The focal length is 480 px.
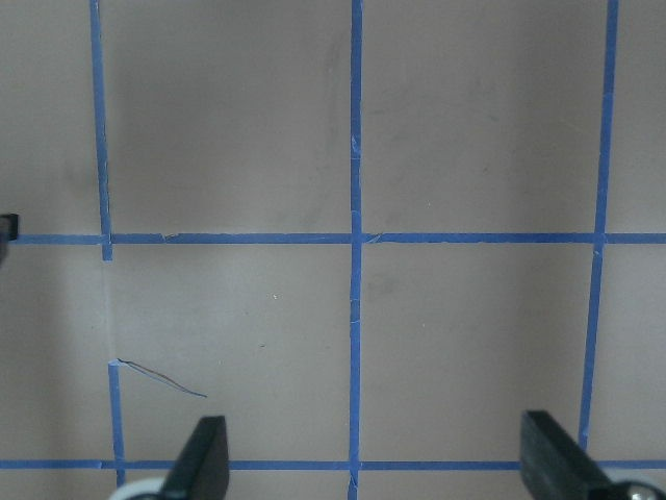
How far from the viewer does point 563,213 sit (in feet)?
1.54

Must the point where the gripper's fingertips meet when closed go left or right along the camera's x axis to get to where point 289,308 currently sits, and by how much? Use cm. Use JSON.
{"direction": "left", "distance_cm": 6.0}

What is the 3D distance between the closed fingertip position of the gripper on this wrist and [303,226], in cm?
32.5

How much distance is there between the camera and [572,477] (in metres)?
0.11

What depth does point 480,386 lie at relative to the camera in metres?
0.49

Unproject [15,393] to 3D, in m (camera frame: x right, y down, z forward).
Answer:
(-0.335, 0.151, 0.494)

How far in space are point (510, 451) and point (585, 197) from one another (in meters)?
0.27

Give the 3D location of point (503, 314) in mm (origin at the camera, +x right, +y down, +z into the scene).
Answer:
(165, 68, 483)

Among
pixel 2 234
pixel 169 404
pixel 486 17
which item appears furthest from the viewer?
pixel 169 404

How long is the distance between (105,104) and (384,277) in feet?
1.03

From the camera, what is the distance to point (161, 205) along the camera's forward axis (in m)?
0.47

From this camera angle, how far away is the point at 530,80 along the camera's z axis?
1.485ft

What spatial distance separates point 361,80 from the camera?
45.3 centimetres

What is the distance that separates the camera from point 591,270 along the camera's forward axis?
0.48m

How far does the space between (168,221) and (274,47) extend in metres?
0.19

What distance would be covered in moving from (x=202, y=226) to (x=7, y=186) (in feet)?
0.63

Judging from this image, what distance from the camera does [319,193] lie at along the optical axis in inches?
18.38

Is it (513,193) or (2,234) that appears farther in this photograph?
(513,193)

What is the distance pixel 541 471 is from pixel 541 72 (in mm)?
414

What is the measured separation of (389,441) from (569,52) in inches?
16.57

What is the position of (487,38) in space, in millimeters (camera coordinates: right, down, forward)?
(138, -194, 448)

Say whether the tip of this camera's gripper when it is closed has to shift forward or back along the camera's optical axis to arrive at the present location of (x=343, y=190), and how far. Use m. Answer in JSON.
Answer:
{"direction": "forward", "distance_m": 0.307}

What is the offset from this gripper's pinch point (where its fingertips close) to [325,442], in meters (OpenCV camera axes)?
(-0.025, 0.144, 0.341)

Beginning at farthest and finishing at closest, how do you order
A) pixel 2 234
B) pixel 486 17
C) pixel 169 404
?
pixel 169 404 > pixel 486 17 > pixel 2 234

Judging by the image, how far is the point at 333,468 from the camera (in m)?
0.51

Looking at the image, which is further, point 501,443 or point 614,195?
point 501,443

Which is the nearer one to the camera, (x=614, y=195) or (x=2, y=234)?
(x=2, y=234)
